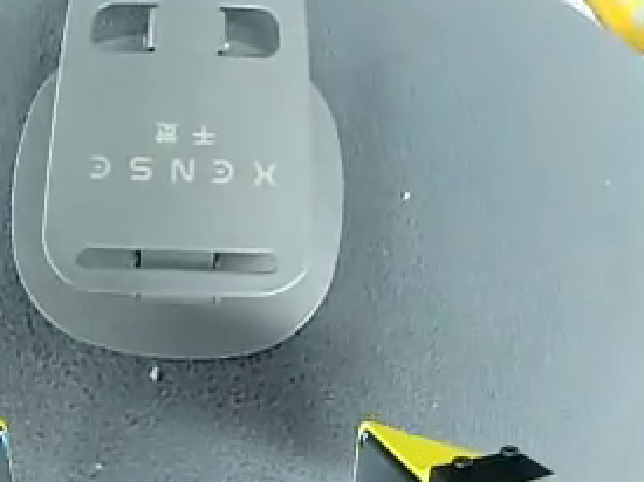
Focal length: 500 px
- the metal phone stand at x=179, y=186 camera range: 3.9 in
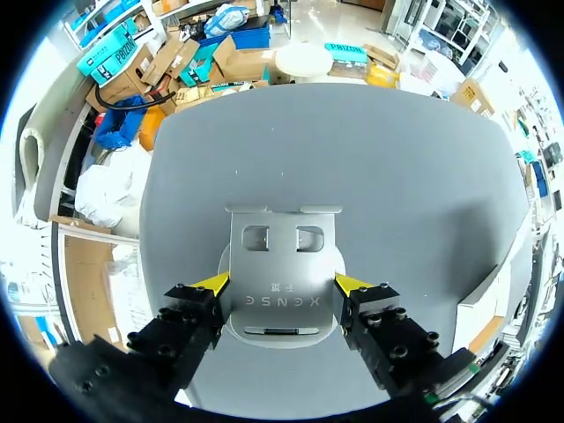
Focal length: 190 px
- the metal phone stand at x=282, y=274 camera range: 3.9 in
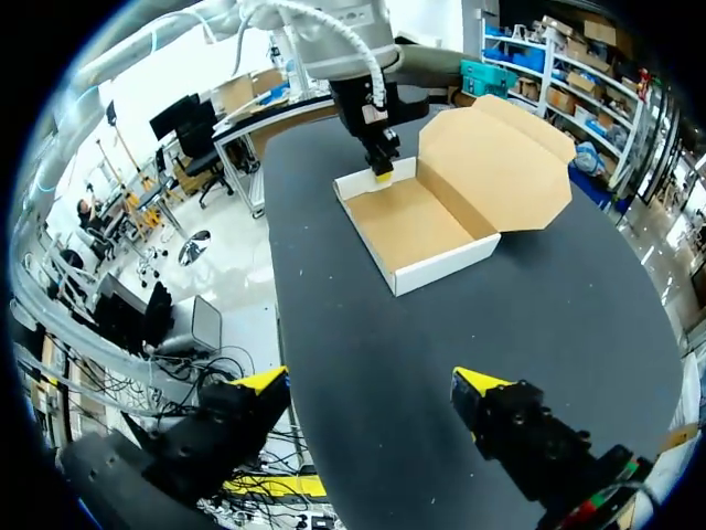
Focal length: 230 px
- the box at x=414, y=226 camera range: 12.1 in
